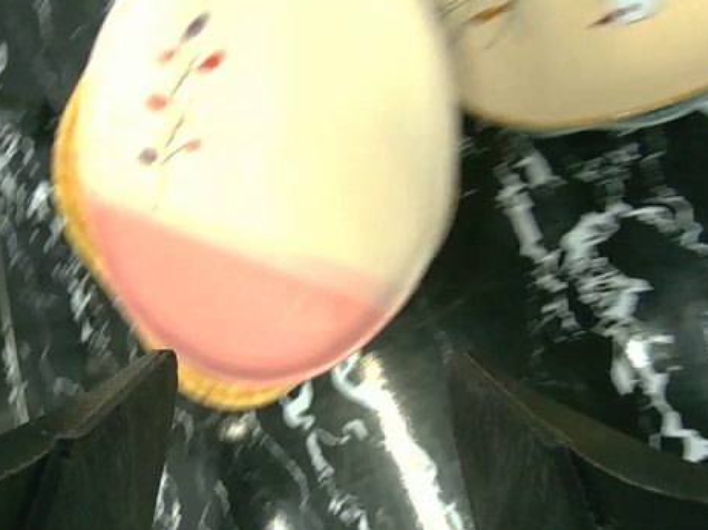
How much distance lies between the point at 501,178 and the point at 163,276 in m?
0.17

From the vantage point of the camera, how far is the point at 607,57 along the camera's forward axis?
0.26 m

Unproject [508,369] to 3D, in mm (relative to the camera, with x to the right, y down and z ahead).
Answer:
(77, 53, 304)

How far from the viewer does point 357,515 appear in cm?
33.8

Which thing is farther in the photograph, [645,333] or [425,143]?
[645,333]

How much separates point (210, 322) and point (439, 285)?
119mm

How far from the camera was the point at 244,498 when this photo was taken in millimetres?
366

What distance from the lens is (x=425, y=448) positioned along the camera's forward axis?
12.65 inches

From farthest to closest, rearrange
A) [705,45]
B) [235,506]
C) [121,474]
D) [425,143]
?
[235,506] > [705,45] > [425,143] > [121,474]

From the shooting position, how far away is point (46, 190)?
421mm

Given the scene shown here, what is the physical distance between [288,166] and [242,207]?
0.101ft

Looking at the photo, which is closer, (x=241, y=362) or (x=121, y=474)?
(x=121, y=474)

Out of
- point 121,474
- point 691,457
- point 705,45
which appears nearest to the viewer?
point 121,474

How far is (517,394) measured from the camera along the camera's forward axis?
112 mm

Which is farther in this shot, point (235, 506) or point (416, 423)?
point (235, 506)

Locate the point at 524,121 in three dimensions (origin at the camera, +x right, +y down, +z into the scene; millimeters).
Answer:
(72, -60, 260)

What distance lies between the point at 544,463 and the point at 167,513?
365 millimetres

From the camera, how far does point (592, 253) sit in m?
0.29

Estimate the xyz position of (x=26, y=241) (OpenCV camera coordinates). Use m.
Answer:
(-0.243, -0.018, 0.431)

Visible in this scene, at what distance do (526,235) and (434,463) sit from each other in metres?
0.13

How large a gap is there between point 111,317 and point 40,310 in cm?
6.9

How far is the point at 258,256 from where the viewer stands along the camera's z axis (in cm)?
26.4

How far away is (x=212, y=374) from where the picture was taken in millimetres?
280
